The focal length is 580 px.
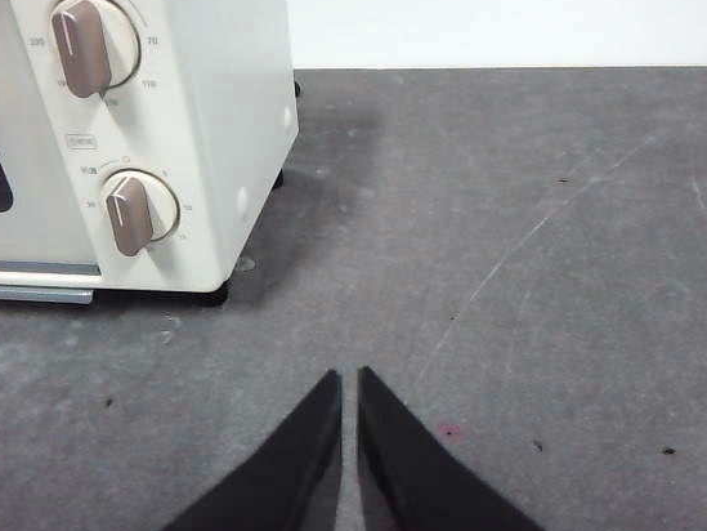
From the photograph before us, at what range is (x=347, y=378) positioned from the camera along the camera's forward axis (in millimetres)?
287

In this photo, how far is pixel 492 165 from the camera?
1.564 feet

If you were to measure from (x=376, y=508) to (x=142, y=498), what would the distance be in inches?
7.02

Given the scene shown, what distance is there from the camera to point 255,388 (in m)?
0.283

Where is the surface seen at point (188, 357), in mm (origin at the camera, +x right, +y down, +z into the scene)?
(-85, 48, 302)

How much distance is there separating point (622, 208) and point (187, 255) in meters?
0.303

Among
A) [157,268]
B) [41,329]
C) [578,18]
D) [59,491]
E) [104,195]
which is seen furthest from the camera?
[578,18]

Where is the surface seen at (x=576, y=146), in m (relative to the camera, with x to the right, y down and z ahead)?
(0.192, -0.103, 0.501)

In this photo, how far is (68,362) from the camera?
30.0 cm

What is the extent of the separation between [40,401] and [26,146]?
12.1 cm

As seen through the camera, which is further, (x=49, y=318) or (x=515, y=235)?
(x=515, y=235)

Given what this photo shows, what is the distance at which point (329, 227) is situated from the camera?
1.325ft

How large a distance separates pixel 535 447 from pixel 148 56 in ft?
0.746

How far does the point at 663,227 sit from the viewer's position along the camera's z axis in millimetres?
391

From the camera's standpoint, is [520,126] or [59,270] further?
[520,126]

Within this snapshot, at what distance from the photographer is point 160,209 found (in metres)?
0.270

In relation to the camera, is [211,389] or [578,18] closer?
[211,389]

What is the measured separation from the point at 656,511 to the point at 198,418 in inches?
7.59

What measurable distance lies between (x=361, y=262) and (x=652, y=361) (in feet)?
0.554

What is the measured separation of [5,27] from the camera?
0.231 meters

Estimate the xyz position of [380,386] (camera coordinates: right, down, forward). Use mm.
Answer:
(5, 23, 110)

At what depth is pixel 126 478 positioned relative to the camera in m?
0.244

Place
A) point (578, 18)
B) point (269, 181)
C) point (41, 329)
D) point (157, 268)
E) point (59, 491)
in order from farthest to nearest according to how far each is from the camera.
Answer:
point (578, 18), point (269, 181), point (41, 329), point (157, 268), point (59, 491)
